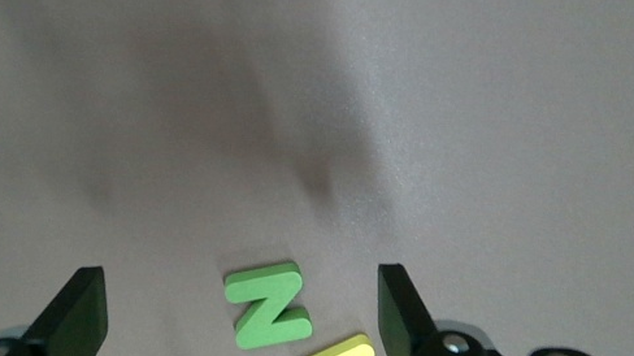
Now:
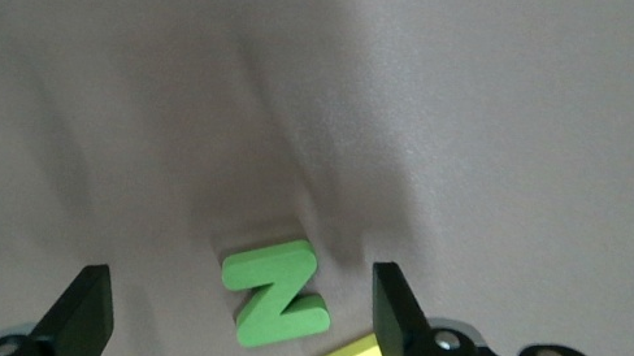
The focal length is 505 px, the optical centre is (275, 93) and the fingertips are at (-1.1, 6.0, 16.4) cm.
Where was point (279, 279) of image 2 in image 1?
[272, 294]
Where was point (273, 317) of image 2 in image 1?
[266, 325]
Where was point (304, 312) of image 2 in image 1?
[291, 322]
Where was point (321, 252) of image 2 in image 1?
[306, 274]
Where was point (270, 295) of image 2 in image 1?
[264, 307]
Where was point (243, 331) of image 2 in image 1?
[241, 336]
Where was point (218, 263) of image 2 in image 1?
[222, 280]
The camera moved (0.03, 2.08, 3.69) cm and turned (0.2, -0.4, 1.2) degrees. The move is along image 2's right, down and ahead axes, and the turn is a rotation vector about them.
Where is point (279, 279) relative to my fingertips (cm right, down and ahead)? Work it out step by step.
Same point in image 1: (272, 294)
Lens distortion: small, but there's too little parallax to triangulate reliably
Estimated depth ≈ 16.2 cm
Right of the camera = (x − centre x) × depth / focal length = (279 − 275) × 16.2 / 505 = 0.1 cm
Down from the camera = (y − centre y) × depth / focal length = (279 − 93) × 16.2 / 505 = 6.0 cm
From the fingertips = (right, down, depth) − fingertips = (0.1, 6.0, 16.2) − (-1.1, 6.0, 16.4) = (1.2, 0.0, -0.2) cm
If I closed now, would that point be between the fingertips? yes
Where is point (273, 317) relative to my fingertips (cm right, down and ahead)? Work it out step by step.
Same point in image 1: (266, 325)
Lens distortion: small, but there's too little parallax to triangulate reliably
Estimated depth ≈ 16.3 cm
Right of the camera = (x − centre x) × depth / focal length = (273 − 275) × 16.3 / 505 = -0.1 cm
Down from the camera = (y − centre y) × depth / focal length = (317 − 93) × 16.3 / 505 = 7.2 cm
From the fingertips = (right, down, depth) − fingertips = (-0.1, 7.2, 16.3) − (-1.1, 6.0, 16.4) = (1.0, 1.2, -0.1) cm
If I closed now, would that point be between the fingertips? maybe
